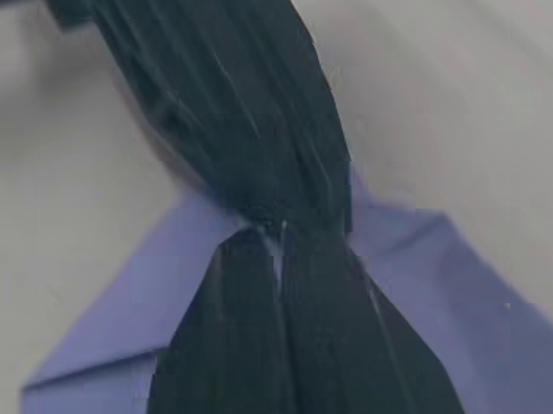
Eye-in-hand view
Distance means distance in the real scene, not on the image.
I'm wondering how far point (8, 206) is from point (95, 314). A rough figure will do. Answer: Around 0.04 m
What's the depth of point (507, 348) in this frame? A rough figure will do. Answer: Around 0.11 m
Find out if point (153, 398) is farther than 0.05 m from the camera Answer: Yes
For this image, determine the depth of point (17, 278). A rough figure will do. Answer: Around 0.11 m
